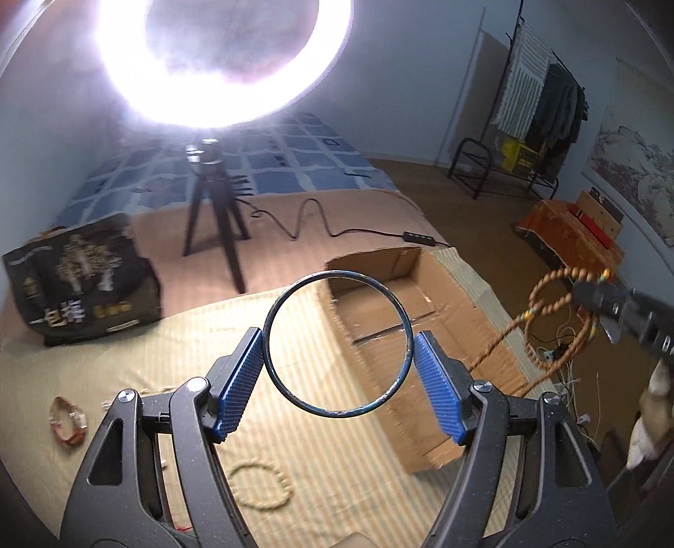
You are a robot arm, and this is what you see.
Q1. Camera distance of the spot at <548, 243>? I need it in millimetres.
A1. 1190 millimetres

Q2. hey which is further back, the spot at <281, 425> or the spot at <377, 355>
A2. the spot at <377, 355>

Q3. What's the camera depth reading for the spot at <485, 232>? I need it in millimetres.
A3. 1316 millimetres

